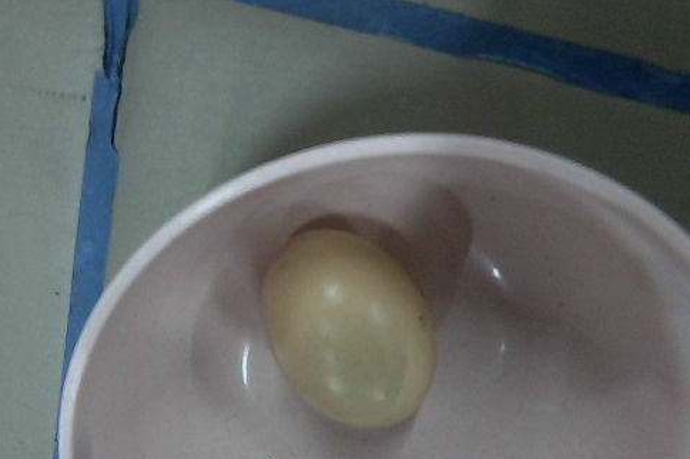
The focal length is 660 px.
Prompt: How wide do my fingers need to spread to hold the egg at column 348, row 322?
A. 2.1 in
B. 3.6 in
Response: A.

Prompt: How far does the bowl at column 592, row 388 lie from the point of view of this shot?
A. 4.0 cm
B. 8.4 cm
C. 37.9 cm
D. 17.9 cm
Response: D.

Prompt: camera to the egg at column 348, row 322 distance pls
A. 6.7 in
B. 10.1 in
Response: A.

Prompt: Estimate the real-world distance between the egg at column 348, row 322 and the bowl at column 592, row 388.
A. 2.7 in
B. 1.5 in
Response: A.

